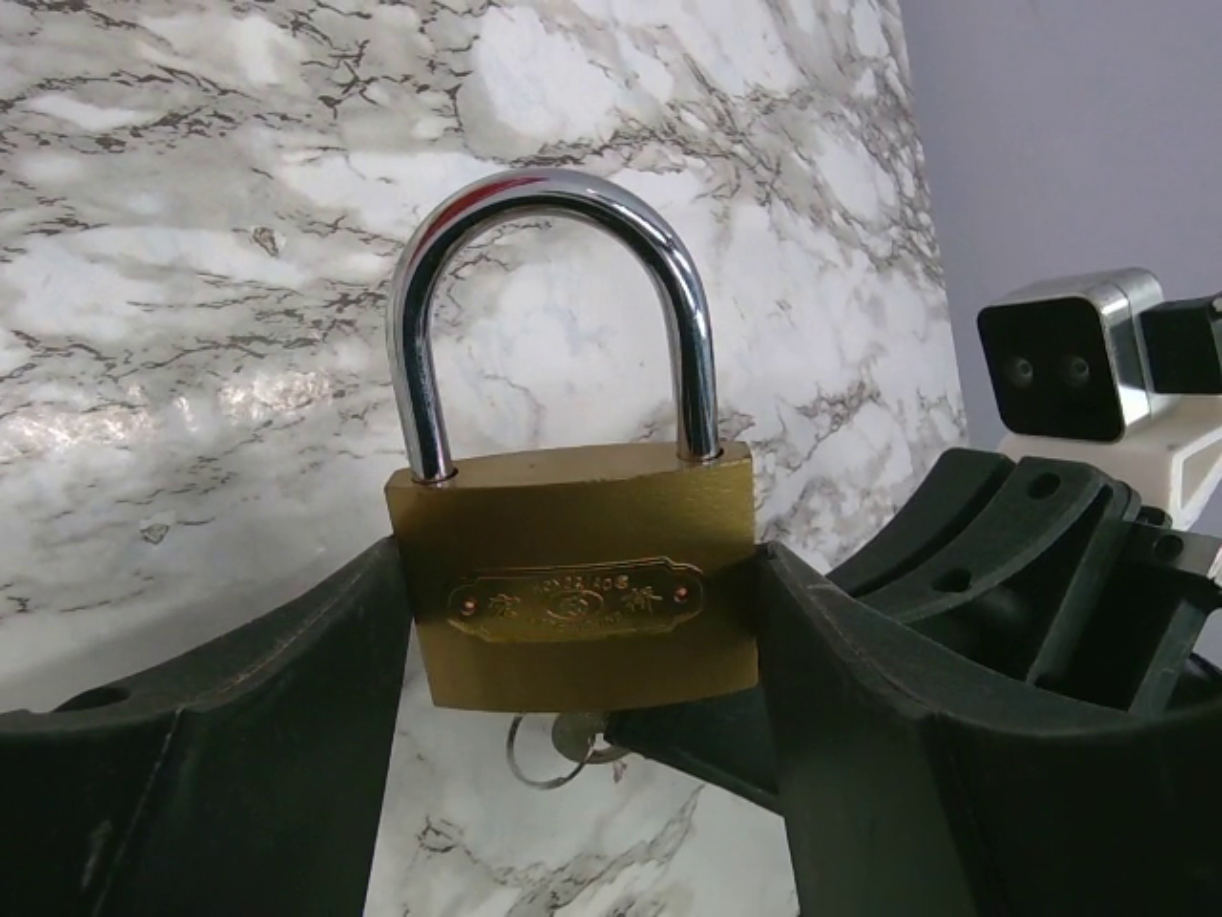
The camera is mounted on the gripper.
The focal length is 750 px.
The estimated length of the brass padlock is 4 in.
To grasp the brass padlock, the gripper must open about 2 in.
Seen from the camera, the brass padlock lies at a depth of 5 in.
In this image, the depth of the silver shackle is roughly 5 in.
